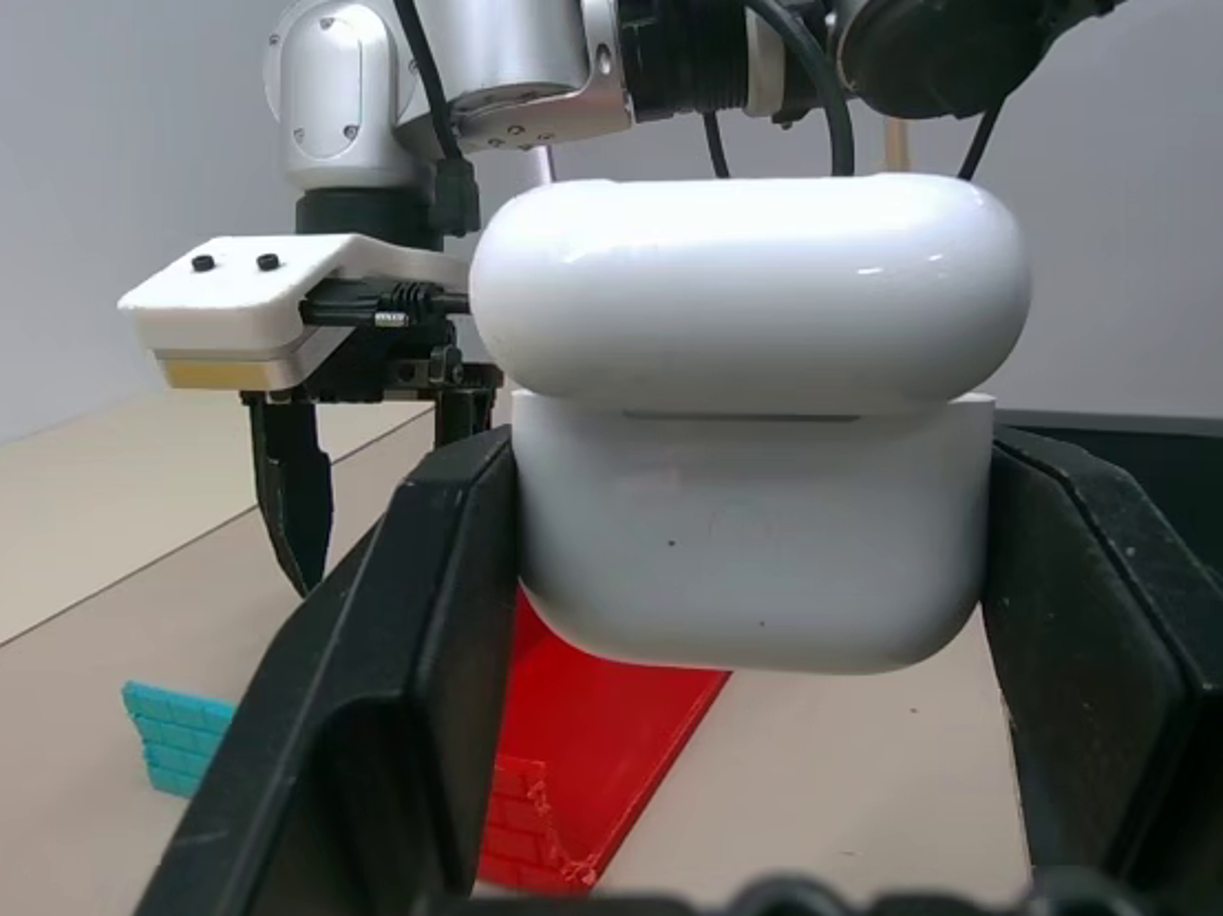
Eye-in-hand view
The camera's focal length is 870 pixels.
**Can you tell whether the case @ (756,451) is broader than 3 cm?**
yes

